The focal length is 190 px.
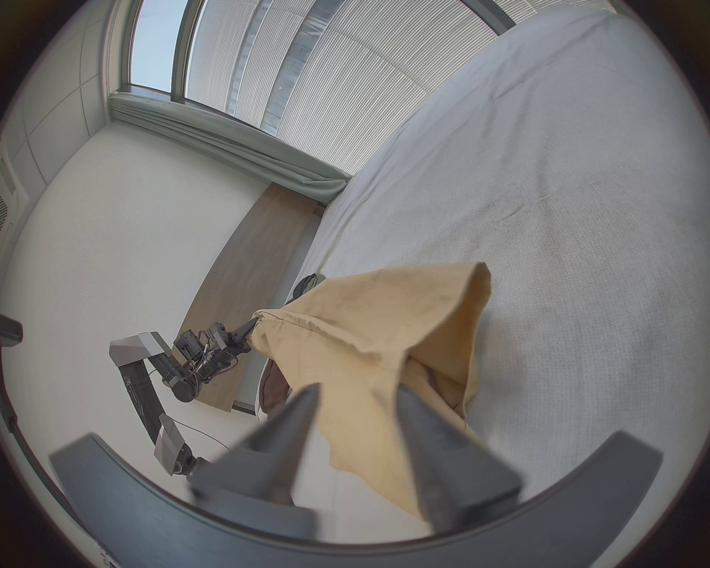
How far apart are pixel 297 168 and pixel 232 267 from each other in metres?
0.769

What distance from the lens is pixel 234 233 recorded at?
41.25 inches

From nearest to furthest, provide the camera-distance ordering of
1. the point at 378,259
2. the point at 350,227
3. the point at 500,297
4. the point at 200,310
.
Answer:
the point at 500,297, the point at 378,259, the point at 350,227, the point at 200,310

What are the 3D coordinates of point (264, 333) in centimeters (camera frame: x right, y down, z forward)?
(-14.7, 8.0, 29.3)

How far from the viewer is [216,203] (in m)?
1.062

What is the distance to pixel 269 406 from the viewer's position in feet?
1.691

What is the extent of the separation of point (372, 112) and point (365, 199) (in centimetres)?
77.1

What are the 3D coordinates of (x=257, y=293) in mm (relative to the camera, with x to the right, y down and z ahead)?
(-549, 52, 1013)

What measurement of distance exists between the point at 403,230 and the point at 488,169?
16.9cm

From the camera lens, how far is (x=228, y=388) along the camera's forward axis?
30.72 inches

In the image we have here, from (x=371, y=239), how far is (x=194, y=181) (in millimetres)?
1445

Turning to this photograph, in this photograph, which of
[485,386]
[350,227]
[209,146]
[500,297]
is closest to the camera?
[485,386]

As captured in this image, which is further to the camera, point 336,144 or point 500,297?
point 336,144

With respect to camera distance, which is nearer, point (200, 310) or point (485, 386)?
point (485, 386)

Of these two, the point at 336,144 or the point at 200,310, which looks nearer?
the point at 200,310

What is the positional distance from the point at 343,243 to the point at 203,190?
1.212 meters

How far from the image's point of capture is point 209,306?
0.866 m

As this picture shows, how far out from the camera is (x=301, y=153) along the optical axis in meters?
1.069

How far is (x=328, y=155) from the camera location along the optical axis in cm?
115.4

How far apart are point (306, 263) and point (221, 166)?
111.0 cm

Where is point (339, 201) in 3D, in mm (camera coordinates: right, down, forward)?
(-91, -505, 1106)

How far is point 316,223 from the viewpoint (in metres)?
1.382

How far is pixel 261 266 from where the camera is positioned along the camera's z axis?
3.525ft
